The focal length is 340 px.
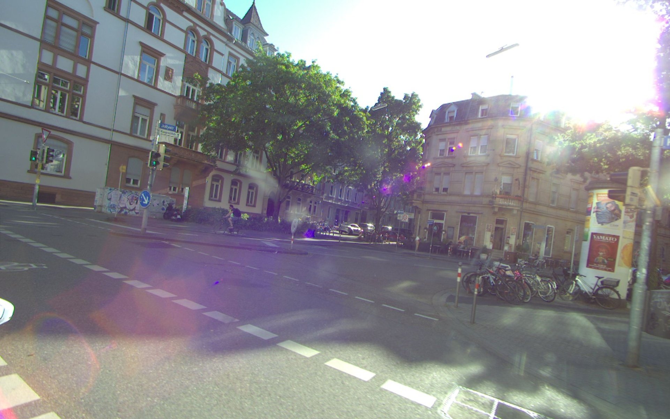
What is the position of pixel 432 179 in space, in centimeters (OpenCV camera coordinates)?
(996, -386, 3563)

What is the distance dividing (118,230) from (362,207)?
156 feet

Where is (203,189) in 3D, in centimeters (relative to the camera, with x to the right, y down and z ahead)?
(-1245, -266, 3222)

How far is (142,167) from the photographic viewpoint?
1080 inches

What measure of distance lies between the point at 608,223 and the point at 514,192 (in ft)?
65.6

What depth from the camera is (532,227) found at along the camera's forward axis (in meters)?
31.7

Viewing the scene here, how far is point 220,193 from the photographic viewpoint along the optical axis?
34.2 metres

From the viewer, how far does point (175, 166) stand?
2966 centimetres

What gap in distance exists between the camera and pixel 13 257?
653 centimetres

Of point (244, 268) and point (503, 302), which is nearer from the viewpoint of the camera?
point (244, 268)

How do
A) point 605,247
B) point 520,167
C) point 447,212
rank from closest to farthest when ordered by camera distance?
point 605,247
point 520,167
point 447,212

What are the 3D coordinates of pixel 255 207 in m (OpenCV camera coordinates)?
(-8.98, -1.21, 38.13)

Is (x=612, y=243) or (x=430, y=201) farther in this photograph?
(x=430, y=201)

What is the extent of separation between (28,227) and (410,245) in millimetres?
26718

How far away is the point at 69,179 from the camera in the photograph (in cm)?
2340

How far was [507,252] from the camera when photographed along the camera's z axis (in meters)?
30.3

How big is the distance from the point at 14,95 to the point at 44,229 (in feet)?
52.1

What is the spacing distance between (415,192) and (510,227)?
978cm

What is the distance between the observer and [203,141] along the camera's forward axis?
2559cm

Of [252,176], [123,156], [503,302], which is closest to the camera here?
[503,302]

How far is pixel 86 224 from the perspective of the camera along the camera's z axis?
580 inches

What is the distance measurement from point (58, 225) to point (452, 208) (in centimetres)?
3007
